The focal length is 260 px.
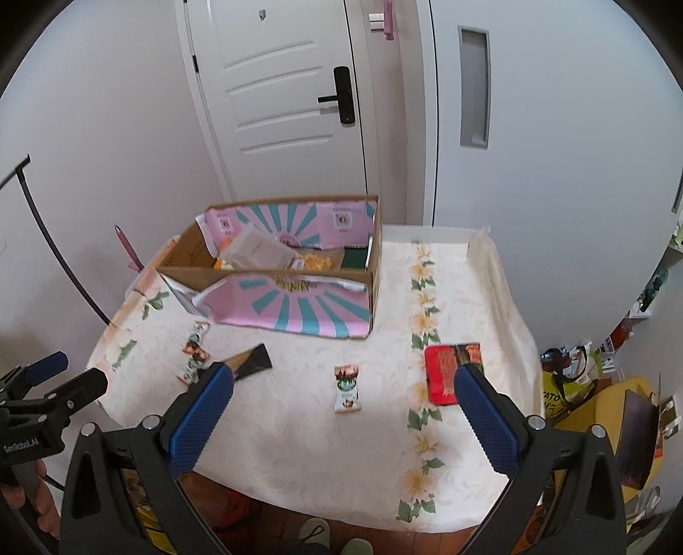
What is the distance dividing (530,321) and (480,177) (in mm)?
449

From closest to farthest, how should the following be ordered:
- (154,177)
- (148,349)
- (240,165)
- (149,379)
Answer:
1. (149,379)
2. (148,349)
3. (154,177)
4. (240,165)

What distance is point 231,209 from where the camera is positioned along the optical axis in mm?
419

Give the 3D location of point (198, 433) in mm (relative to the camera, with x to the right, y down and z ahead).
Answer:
(-48, 48, 69)

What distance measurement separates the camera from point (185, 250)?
374mm

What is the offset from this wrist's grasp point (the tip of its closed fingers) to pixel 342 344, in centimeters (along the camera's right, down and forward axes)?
(0.0, 2.8, 18.8)

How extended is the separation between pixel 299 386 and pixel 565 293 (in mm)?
655

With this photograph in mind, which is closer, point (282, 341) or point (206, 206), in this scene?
point (282, 341)

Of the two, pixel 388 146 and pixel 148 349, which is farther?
pixel 388 146

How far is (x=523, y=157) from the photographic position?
0.304 metres

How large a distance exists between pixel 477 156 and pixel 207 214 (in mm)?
469

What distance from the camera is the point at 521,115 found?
0.256m

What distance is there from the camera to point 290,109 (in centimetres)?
95.9

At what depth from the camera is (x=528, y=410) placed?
0.657 ft

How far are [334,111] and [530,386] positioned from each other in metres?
1.171

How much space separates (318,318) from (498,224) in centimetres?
35.9

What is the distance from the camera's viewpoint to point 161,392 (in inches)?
11.11

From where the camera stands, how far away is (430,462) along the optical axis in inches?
8.01

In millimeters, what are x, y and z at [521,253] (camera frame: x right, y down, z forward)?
(361, -77, 436)

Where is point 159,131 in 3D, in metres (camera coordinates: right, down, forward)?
(-0.800, -0.703, 0.778)

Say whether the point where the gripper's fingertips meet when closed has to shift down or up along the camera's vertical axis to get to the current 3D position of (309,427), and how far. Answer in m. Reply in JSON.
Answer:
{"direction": "down", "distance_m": 0.105}

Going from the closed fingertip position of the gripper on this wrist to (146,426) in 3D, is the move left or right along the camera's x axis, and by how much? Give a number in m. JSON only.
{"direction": "left", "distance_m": 0.063}

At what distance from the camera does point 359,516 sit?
17.3cm

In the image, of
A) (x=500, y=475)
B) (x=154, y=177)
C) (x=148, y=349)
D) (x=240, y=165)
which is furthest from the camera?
(x=240, y=165)

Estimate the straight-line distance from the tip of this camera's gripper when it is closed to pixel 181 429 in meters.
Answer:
0.085

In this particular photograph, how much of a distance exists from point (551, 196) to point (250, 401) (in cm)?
56.9

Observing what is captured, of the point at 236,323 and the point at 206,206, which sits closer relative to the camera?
the point at 236,323
